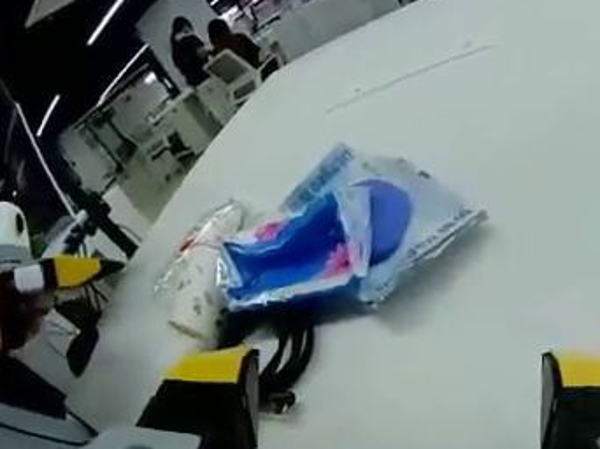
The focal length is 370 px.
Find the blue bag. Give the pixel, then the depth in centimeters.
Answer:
[337, 237], 29.0 centimeters

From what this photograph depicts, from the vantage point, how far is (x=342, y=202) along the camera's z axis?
0.28 metres

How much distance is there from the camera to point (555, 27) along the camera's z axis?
364 mm

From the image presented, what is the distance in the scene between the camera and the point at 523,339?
0.558 ft

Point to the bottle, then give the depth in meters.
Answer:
(192, 255), 0.354 meters

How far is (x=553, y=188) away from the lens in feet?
0.72

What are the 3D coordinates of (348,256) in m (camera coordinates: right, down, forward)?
(0.035, 0.024, 0.272)

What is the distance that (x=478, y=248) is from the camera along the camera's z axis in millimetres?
233

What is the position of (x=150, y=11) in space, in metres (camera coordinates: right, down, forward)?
(-2.583, -3.159, 4.787)

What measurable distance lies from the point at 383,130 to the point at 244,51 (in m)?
3.00

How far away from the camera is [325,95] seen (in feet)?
2.21

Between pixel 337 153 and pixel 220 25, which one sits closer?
pixel 337 153

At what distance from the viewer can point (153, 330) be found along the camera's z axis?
45.7 cm

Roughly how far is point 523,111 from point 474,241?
0.16 metres

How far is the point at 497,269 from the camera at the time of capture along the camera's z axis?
0.21 m

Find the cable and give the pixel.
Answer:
(278, 360)

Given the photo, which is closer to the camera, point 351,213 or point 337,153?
point 351,213

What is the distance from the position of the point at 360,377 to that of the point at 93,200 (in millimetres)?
746

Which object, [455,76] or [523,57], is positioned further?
[455,76]

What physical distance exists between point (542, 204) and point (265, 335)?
0.25 meters
